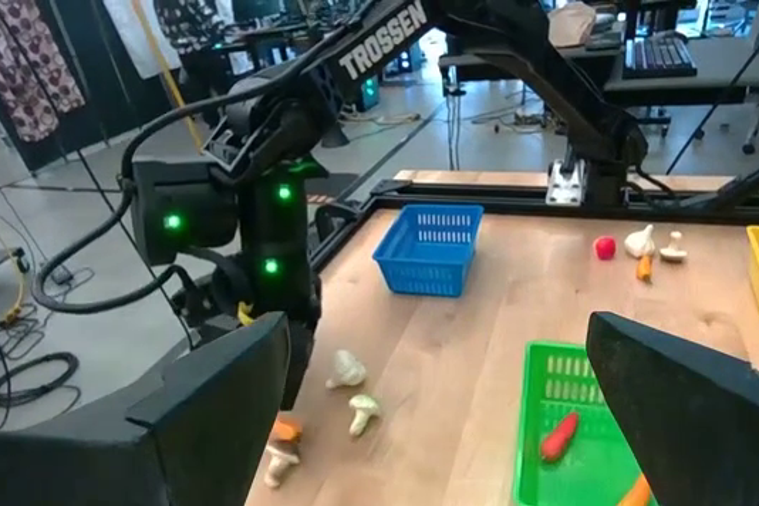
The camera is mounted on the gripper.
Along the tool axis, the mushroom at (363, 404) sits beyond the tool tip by 9 inches.
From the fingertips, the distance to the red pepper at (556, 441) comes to 12 inches.
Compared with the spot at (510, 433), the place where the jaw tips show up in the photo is higher.
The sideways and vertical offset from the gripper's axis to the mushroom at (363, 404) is 2 inches to the left and 8 inches down.
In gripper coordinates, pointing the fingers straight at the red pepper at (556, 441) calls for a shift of 4 inches to the right and 8 inches down.
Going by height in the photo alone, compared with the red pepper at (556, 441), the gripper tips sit higher.
